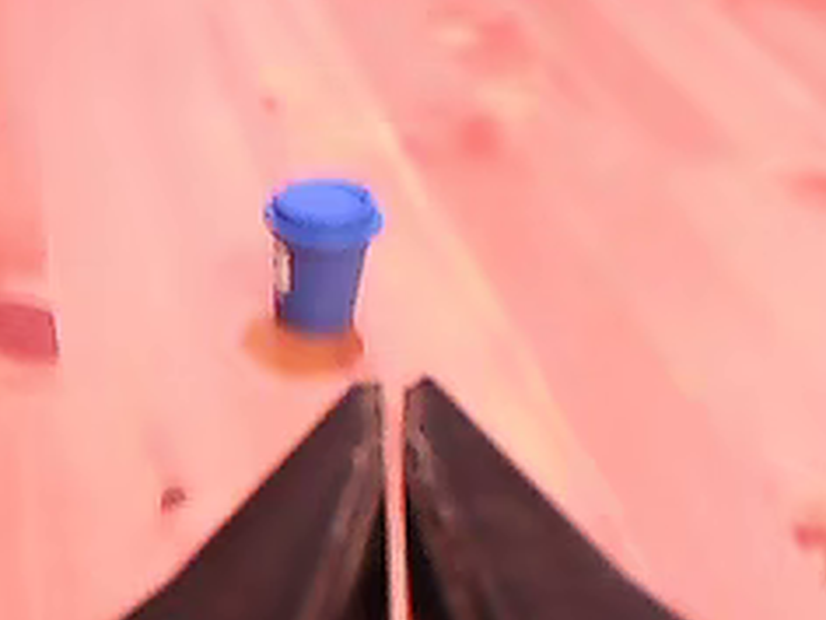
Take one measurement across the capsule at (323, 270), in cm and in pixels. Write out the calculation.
Real size ≈ 4.7 cm
Opposite edges: (323, 180), (323, 331)
Apparent size = 331 − 180 = 151 px
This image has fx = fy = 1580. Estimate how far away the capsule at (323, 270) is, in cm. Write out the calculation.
Depth = focal length × real size / apparent size = 1580 × 4.7 / 151 = 49.2 cm
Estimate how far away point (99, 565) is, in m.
0.390
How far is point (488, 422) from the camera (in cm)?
45.8
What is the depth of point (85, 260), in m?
0.518
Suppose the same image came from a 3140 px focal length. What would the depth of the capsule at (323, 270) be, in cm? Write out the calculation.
Depth = focal length × real size / apparent size = 3140 × 4.7 / 151 = 97.7 cm
